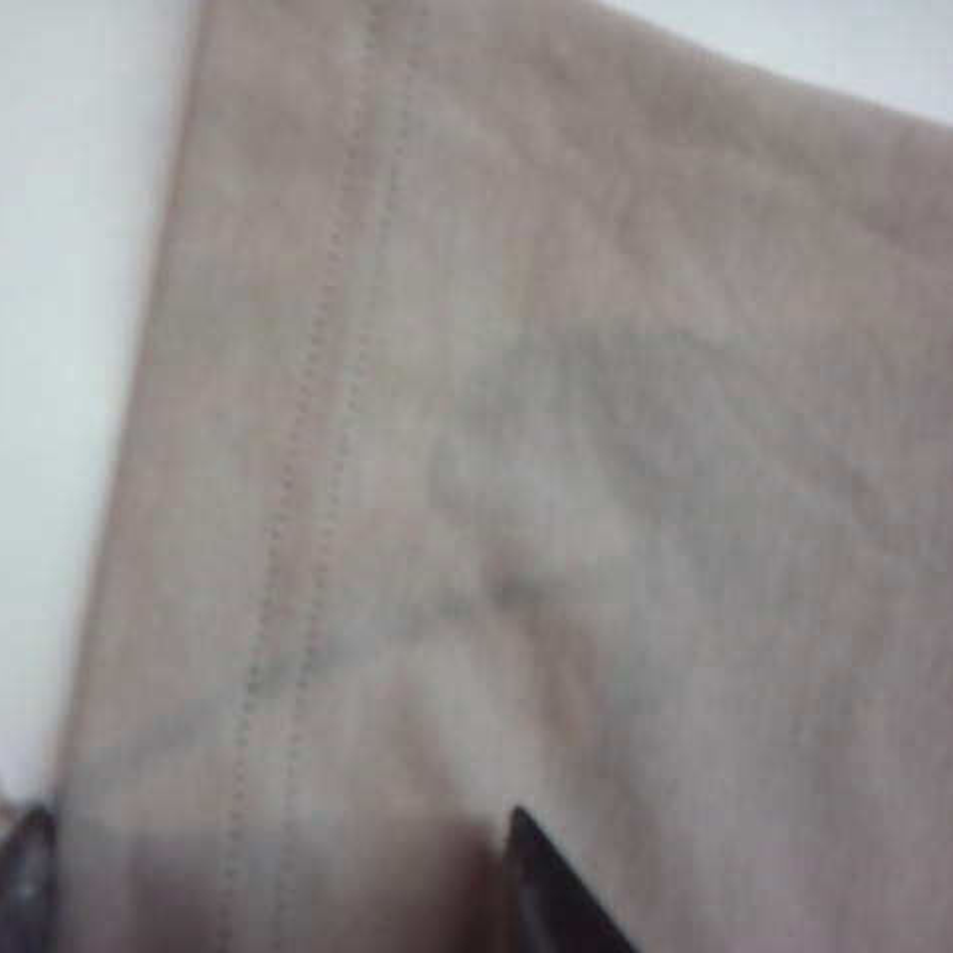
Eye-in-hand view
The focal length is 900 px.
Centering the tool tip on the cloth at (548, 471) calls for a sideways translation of 3.5 centimetres right.
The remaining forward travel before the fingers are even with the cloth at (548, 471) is 4.6 centimetres.
